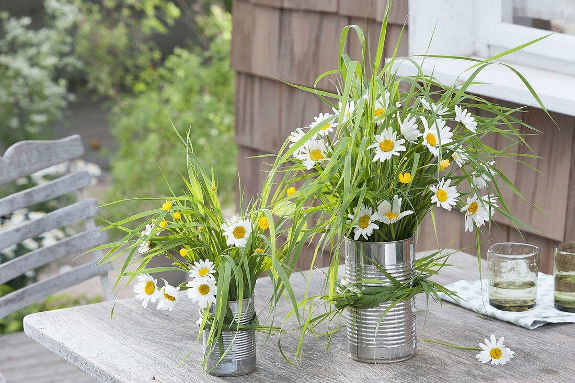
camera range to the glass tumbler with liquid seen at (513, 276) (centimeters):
173.6
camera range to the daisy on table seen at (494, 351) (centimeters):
157.4
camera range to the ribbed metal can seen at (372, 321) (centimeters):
155.4
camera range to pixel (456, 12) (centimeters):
231.7
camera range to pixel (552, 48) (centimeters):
217.2
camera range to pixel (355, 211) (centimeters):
152.1
